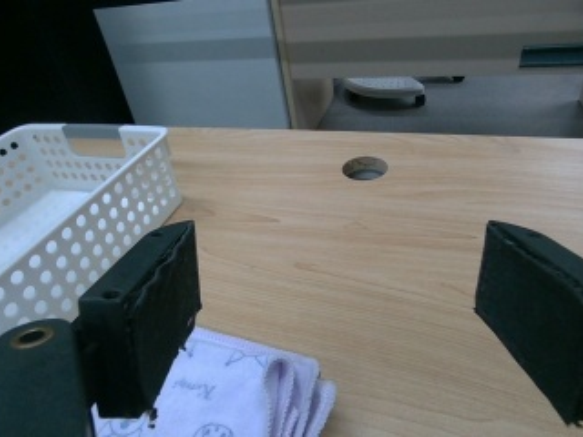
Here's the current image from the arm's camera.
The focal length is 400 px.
Q: Can you tell how far pixel 277,350 is from the camera?
A: Roughly 246 millimeters.
Q: quick q: pixel 139,284 under 30 millimeters from the cam? (yes/no)
A: No.
Q: how far apart pixel 28,115 and pixel 139,284
A: Roughly 1435 millimeters.
Q: Pixel 569,366 and pixel 578,177: distance?
A: Roughly 378 millimeters.
Q: how far away is pixel 578,177 from the camera in this shot
A: Roughly 364 millimeters.
Q: In terms of distance from the camera, by what margin does pixel 28,115 exceed pixel 569,366?
A: Roughly 1164 millimeters.
Q: i need the depth for pixel 498,270
A: Roughly 87 millimeters.
Q: depth from camera for pixel 432,113
A: Roughly 1773 millimeters.
